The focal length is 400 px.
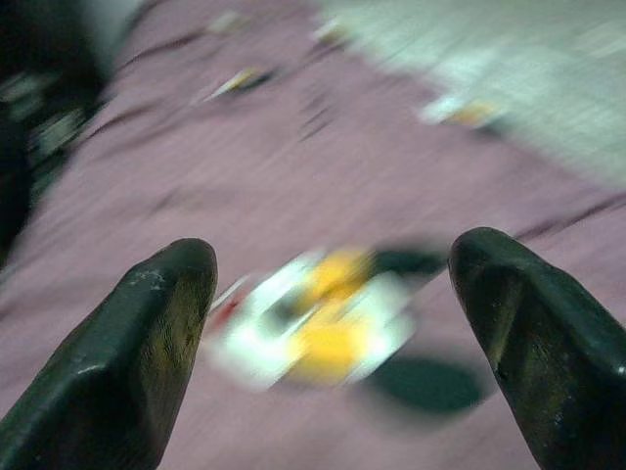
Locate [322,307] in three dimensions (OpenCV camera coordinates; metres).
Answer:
(0.003, 0.040, 0.220)

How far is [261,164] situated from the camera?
38.2cm

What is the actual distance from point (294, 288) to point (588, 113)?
391 millimetres

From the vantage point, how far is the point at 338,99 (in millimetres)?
471

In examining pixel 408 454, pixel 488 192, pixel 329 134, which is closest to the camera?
pixel 408 454

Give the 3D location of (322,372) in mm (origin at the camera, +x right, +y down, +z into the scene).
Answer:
(3, 64, 188)

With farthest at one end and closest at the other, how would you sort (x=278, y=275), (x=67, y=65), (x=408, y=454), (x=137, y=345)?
(x=67, y=65) → (x=278, y=275) → (x=408, y=454) → (x=137, y=345)

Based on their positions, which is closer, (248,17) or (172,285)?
(172,285)

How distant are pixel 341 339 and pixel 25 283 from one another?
247mm

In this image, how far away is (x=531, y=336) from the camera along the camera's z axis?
0.070 m

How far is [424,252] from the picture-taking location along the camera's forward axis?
24.3 cm

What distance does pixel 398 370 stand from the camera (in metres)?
0.180

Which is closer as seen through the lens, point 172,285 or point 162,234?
point 172,285

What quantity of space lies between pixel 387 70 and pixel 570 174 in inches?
11.84

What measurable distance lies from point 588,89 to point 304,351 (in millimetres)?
484

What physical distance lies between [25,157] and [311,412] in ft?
3.344

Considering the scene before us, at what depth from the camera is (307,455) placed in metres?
0.158

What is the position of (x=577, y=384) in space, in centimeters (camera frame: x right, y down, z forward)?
(3.9, 2.2, 6.0)

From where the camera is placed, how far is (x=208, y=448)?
0.167m

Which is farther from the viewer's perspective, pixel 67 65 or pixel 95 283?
pixel 67 65

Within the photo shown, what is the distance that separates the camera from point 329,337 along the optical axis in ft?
0.669

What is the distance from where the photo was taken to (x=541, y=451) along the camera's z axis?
70 mm
